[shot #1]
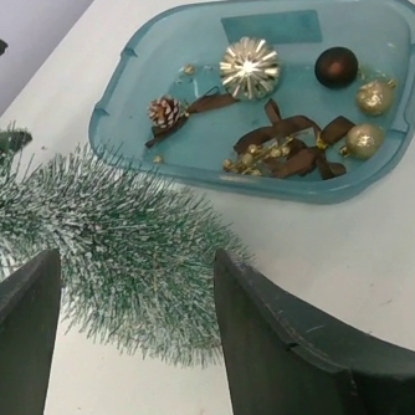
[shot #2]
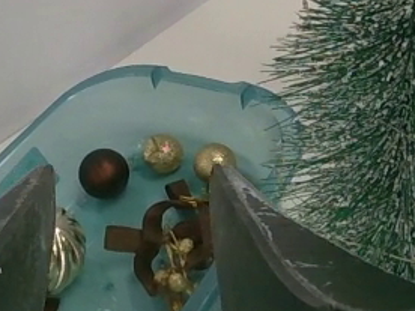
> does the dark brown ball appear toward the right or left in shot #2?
Left.
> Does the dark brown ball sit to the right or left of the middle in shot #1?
Right.
